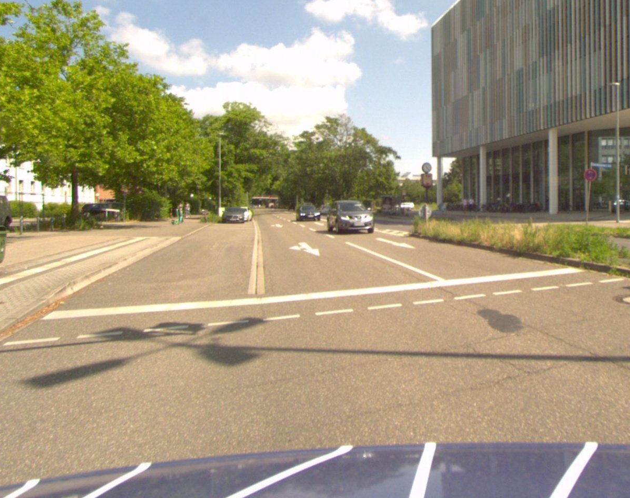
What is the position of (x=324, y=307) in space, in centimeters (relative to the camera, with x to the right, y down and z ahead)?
(24, 94, 803)

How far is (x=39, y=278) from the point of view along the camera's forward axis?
1127cm

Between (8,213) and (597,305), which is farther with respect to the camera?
(8,213)

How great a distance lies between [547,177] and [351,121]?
37.9 meters

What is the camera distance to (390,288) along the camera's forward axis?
9.18 metres

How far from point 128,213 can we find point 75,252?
27.0 m

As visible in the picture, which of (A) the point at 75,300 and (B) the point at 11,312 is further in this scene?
(A) the point at 75,300

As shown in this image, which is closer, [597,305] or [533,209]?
[597,305]

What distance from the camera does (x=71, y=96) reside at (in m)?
20.2

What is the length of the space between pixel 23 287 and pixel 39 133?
861 centimetres

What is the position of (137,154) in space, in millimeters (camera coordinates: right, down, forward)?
(-9004, -5205, 28385)

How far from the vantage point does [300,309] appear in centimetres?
803

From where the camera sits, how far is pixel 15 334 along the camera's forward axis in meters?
7.65

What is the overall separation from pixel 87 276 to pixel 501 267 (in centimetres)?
896

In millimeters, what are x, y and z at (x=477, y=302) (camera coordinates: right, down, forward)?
(2702, 890, 7537)

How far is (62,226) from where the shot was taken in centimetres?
3006

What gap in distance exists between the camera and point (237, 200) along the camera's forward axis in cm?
5579

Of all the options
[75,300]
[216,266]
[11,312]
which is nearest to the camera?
[11,312]

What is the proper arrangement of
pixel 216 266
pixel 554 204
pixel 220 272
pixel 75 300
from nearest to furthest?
pixel 75 300, pixel 220 272, pixel 216 266, pixel 554 204

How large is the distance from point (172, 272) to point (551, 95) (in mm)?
38547

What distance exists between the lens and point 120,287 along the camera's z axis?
35.6 feet

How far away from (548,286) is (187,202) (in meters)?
64.4

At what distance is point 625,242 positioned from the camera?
1672 centimetres
